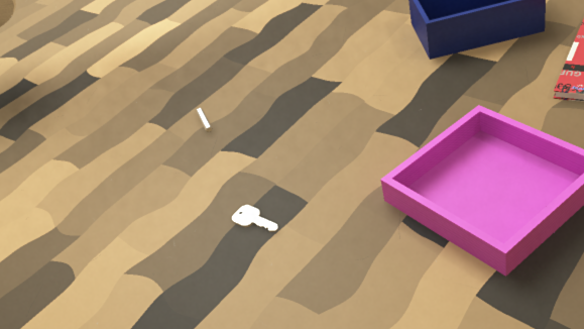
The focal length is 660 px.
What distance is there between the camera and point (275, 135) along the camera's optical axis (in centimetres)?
66.9

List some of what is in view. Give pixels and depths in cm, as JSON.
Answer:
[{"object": "tray", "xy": [495, 186], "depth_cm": 54.6}, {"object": "key", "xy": [252, 218], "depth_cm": 58.0}]

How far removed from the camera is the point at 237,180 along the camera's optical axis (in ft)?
2.06

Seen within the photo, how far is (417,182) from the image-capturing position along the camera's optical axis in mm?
570

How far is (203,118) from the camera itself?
0.71 metres

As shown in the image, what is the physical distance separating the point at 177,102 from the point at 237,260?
27.3 centimetres

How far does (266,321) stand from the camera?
0.50 meters

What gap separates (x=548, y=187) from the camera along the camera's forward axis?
533 millimetres

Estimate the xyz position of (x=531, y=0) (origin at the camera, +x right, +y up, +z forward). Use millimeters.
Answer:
(244, 167, 679)

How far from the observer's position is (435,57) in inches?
27.96

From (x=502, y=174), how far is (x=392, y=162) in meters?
0.10

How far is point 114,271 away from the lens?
1.875ft

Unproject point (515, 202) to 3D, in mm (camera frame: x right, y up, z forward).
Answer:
(178, -30, 528)
